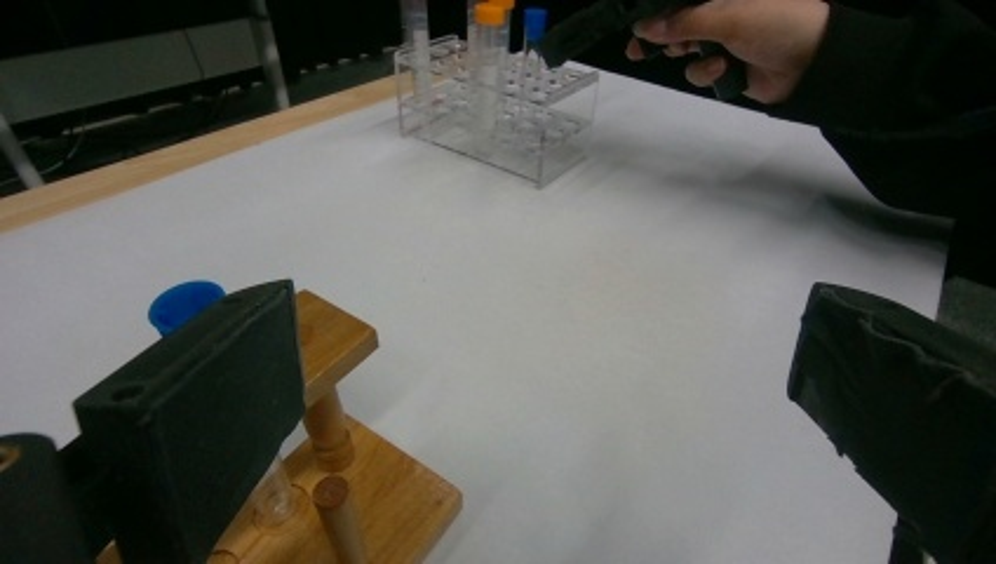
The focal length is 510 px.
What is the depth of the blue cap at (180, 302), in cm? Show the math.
True span: about 1.5 cm
Endpoints: (151, 323), (209, 283)
Span in pixels = sqrt((209 - 151)^2 + (323 - 283)^2) = 70 px
Distance = focal length * true span / span in pixels = 510 * 1.5 / 70 = 10.9 cm
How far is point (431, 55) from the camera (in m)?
0.443
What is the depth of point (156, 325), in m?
0.113
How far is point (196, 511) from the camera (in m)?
0.060
